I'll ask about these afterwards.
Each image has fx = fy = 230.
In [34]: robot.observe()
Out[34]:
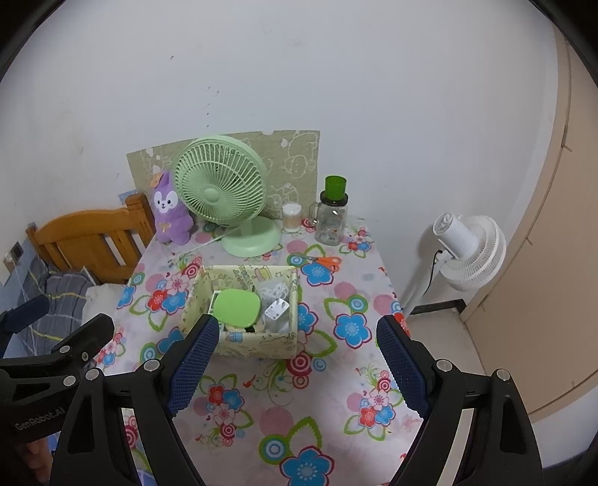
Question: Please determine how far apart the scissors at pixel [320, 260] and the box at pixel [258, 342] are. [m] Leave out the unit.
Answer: 0.308

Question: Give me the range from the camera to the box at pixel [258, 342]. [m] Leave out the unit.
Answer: 0.343

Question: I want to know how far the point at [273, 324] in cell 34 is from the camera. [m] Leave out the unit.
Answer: 0.409

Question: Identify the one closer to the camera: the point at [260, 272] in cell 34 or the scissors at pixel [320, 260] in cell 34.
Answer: point at [260, 272] in cell 34

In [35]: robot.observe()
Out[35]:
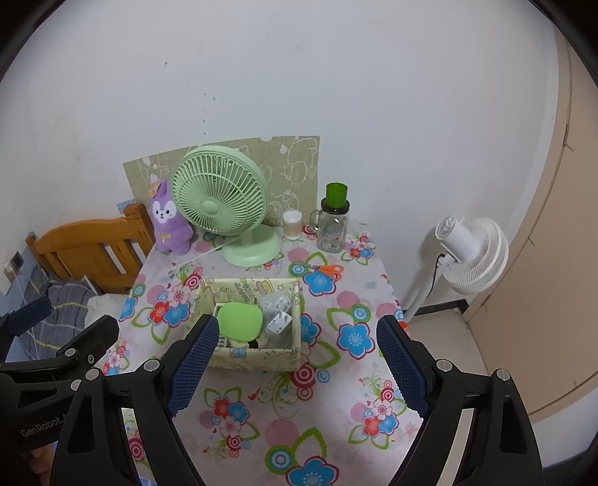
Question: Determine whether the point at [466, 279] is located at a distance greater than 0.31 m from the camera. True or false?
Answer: true

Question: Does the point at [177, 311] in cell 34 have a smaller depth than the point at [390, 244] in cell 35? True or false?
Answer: true

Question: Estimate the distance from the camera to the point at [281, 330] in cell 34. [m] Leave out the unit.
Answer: 0.422

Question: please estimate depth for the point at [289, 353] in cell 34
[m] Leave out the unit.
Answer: 0.379

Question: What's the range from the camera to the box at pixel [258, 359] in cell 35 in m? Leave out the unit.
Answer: 0.341

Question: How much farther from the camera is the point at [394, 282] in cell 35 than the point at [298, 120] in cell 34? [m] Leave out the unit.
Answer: 0.450

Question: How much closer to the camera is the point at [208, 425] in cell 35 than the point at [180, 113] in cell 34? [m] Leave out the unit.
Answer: 0.170

